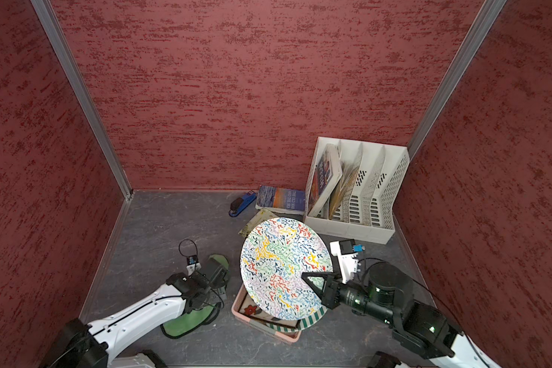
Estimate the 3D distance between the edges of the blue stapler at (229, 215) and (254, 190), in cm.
15.6
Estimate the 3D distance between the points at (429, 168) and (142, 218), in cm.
113.2
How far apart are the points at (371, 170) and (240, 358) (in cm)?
87.0
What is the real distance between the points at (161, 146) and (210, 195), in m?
0.290
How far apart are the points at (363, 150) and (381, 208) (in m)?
0.291
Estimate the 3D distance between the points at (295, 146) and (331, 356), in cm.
75.3
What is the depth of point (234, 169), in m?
1.172
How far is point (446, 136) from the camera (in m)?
0.912
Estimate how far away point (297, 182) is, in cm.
123.3
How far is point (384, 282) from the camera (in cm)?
47.9
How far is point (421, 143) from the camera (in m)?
1.037
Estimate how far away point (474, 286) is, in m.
0.797
